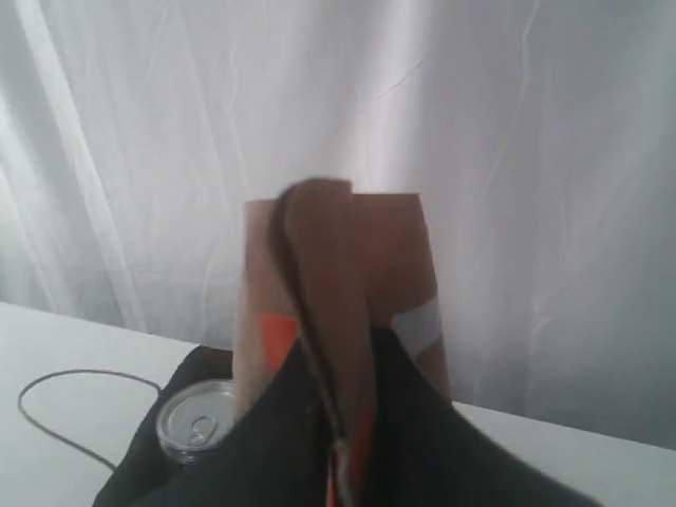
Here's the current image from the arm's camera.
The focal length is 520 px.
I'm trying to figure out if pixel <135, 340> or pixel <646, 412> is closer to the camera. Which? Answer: pixel <646, 412>
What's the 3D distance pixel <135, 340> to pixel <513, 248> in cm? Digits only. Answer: 69.2
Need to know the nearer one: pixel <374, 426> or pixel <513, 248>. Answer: pixel <374, 426>
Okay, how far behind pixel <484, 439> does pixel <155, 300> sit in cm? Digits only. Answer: 101.4
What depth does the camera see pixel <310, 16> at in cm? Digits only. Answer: 68.1
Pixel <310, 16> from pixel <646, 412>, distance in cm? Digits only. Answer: 74.0
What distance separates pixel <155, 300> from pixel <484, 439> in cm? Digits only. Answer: 109.5
